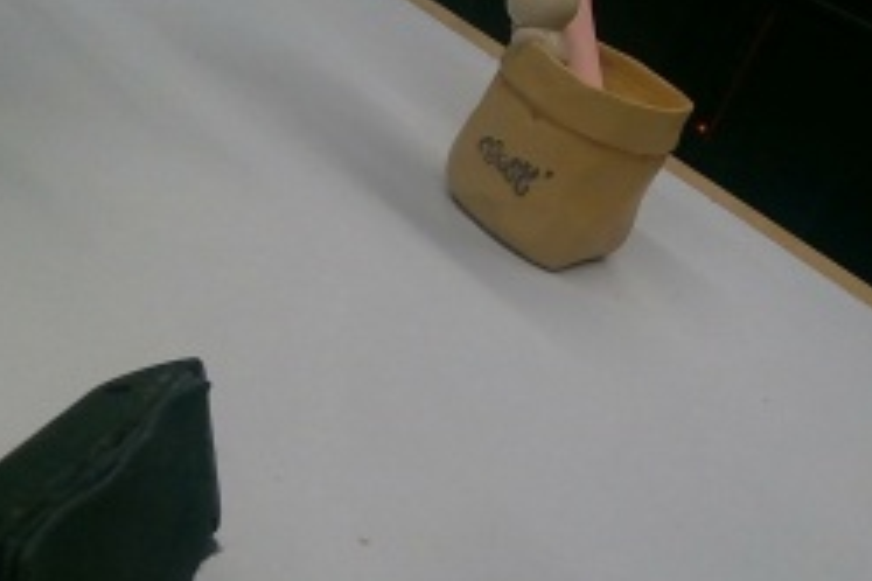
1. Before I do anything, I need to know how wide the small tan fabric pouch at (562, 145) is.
7.6 cm.
